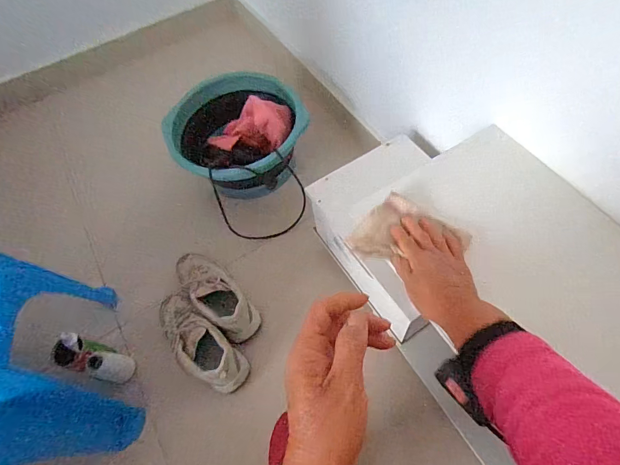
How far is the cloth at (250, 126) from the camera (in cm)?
98.7
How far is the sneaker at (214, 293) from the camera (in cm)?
83.4
